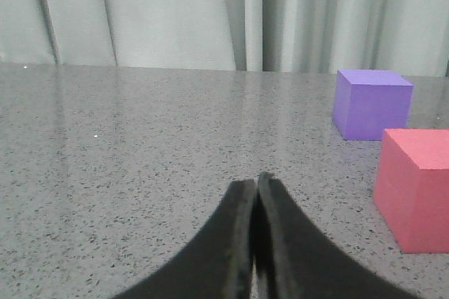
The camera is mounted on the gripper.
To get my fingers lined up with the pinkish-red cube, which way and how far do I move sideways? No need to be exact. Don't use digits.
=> Right by eleven centimetres
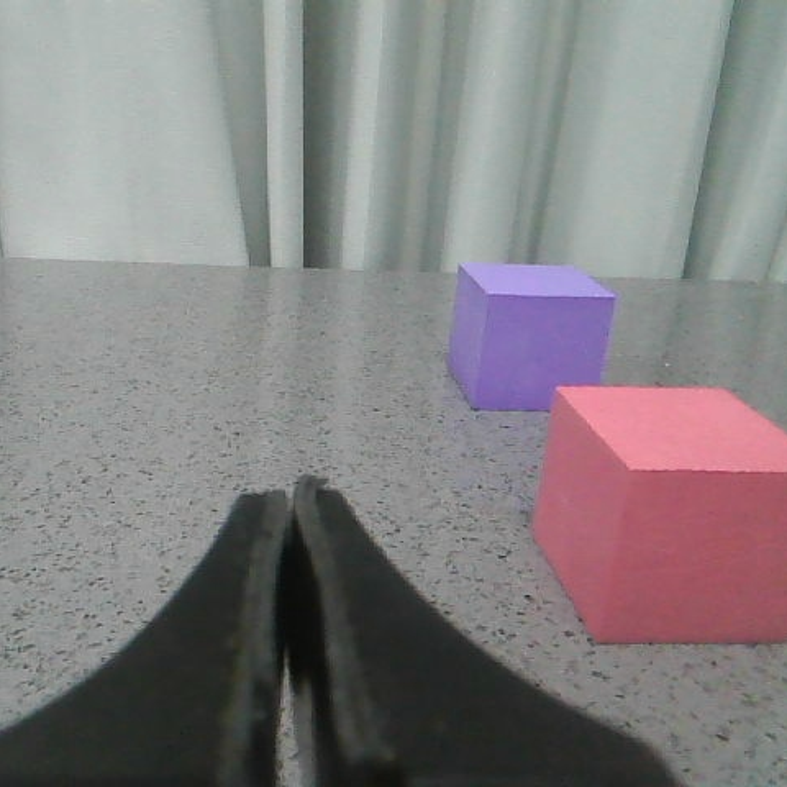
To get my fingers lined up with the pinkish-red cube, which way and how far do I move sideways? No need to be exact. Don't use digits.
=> Right by eleven centimetres
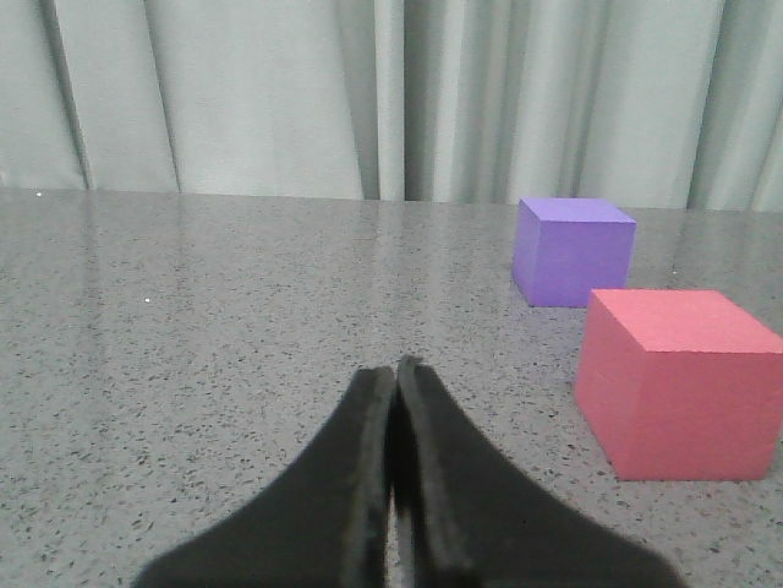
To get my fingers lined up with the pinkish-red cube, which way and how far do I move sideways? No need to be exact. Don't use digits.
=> Right by eleven centimetres
